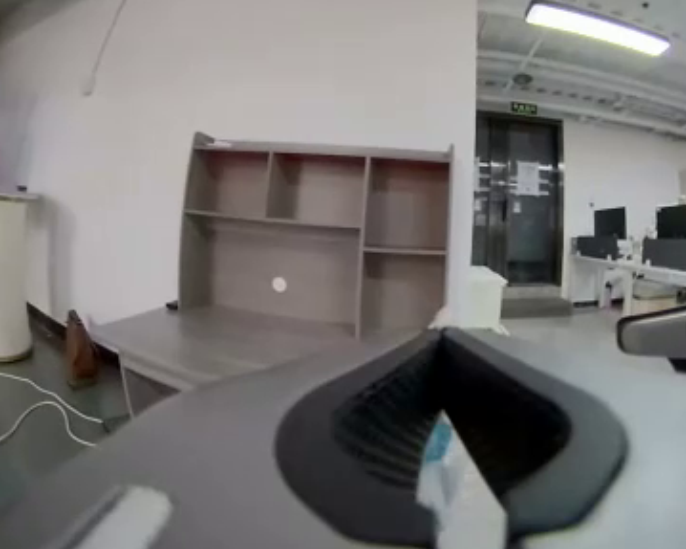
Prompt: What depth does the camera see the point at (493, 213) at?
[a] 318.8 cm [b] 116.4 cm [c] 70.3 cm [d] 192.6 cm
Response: a

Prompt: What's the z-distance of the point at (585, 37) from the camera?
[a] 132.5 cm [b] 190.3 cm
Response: a

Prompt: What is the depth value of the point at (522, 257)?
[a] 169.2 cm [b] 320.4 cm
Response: b

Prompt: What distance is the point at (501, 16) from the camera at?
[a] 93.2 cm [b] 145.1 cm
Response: b

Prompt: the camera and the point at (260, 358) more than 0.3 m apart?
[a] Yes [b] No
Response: a

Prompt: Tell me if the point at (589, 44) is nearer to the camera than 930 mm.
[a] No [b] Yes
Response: a

